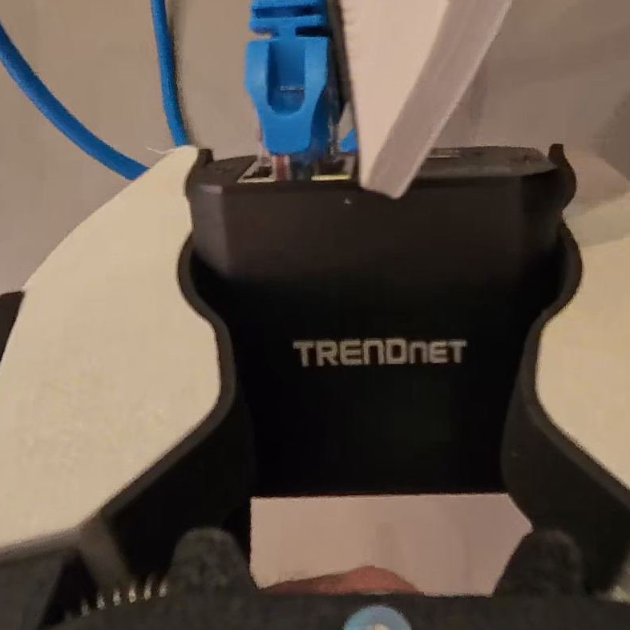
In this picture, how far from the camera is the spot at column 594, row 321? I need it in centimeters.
Its depth is about 8.1 cm.
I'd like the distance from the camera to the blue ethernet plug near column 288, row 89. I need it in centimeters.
The camera is 8.8 cm from the blue ethernet plug near column 288, row 89.
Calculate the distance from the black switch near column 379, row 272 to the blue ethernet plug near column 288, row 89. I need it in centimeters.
Looks like 2.9 cm.
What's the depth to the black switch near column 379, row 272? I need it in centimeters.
About 9.2 cm.
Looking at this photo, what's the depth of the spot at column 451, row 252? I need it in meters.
0.089 m.
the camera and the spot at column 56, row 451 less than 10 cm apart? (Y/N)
Y
